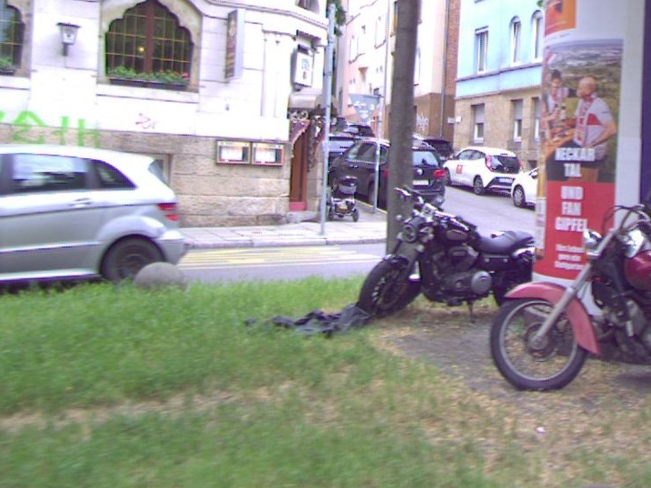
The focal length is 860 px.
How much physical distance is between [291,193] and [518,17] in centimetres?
1585

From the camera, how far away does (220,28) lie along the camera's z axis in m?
17.9

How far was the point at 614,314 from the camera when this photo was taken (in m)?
5.06

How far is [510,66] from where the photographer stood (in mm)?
32129

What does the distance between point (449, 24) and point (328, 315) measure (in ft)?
119

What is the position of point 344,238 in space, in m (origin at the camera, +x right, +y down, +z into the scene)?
(0.39, -0.11, 16.33)

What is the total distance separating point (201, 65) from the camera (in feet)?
58.6

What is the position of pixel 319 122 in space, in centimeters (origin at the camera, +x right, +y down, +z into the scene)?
(-7, -225, 1669)

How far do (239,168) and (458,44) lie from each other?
2156 centimetres

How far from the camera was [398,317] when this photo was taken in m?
7.35

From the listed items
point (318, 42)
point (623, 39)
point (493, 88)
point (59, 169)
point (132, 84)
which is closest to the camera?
point (623, 39)

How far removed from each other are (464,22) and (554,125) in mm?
32207

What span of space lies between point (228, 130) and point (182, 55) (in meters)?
1.71

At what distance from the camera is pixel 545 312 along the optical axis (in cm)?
501

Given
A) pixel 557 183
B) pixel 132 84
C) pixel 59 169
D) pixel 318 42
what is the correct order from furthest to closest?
1. pixel 318 42
2. pixel 132 84
3. pixel 59 169
4. pixel 557 183

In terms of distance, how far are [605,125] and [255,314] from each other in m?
2.83

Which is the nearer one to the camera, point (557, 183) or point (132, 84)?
point (557, 183)

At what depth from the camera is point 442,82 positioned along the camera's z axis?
1618 inches

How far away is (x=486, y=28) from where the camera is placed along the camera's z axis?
34.6 m

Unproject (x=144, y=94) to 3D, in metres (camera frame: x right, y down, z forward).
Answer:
(-3.43, -2.83, 17.57)

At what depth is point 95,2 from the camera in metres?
17.2

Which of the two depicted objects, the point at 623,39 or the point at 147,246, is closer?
the point at 623,39

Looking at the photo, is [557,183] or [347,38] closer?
[557,183]
